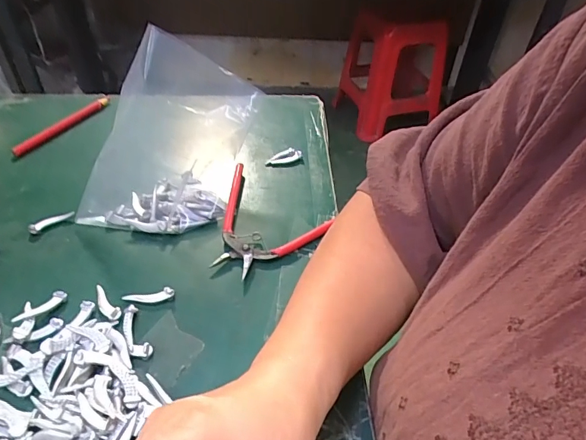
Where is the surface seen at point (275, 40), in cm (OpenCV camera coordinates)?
(-7.6, -77.2, 182.2)

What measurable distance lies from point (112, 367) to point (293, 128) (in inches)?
13.60

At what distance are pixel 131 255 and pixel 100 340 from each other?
0.090m

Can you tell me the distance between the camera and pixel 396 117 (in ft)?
6.037

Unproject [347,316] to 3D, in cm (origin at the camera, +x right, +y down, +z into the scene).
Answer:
(3.3, 5.9, 25.6)

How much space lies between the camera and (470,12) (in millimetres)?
2057

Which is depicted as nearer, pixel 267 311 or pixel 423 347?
pixel 423 347

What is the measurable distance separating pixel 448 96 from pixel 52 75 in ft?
6.425

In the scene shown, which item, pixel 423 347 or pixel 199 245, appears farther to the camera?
pixel 199 245

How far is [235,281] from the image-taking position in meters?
0.349

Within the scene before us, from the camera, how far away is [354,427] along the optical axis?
0.270 meters

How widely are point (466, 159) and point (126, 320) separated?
261 mm

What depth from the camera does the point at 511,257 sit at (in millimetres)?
188

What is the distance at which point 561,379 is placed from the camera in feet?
0.499

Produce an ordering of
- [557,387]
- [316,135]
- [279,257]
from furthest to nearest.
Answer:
[316,135] > [279,257] > [557,387]

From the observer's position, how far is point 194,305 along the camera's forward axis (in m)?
0.336

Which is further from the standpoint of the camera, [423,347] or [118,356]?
[118,356]

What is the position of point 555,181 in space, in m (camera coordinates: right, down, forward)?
(0.113, -0.017, 0.181)

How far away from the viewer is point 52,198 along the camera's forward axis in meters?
0.409

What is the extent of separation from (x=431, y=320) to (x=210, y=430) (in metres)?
0.120

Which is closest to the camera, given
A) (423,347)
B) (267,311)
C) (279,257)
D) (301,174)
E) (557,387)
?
(557,387)

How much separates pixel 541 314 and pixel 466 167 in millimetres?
116

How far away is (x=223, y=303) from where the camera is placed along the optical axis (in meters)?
0.338
